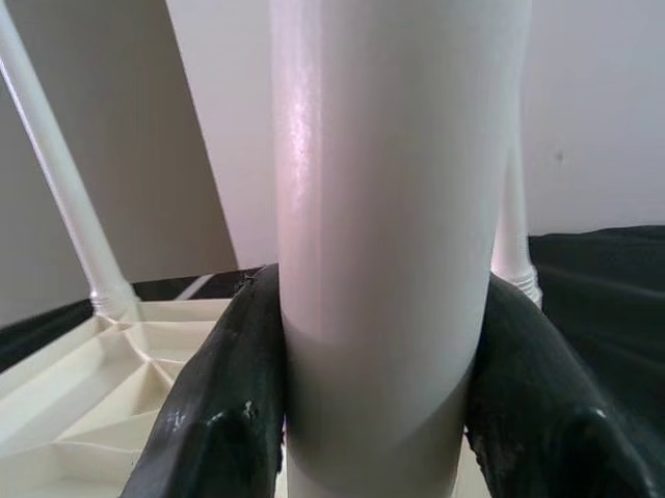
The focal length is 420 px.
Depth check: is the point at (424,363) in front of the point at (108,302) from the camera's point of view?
Yes.

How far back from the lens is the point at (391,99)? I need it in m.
0.054 metres.

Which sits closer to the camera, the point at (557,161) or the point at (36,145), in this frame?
The point at (36,145).

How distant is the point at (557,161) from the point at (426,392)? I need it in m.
0.523 metres.

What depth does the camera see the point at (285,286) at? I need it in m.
0.068 metres.

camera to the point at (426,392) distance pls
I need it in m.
0.064 metres.

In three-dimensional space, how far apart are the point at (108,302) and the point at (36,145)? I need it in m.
0.173 metres.

